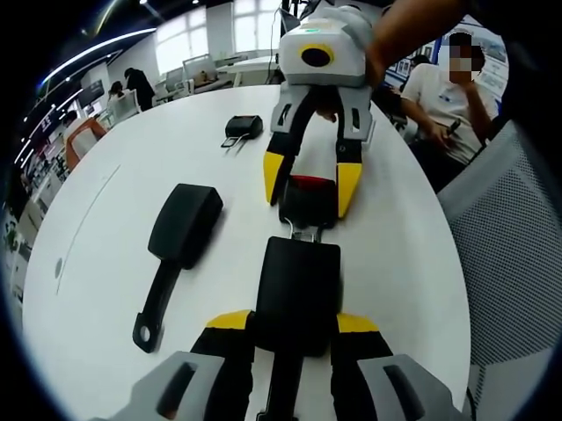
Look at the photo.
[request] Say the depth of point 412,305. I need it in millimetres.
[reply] I'd estimate 110 mm.
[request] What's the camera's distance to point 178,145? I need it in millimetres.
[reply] About 280 mm from the camera.
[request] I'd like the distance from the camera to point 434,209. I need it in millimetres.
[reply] It's 176 mm away.
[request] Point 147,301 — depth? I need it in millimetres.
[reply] It's 110 mm away.
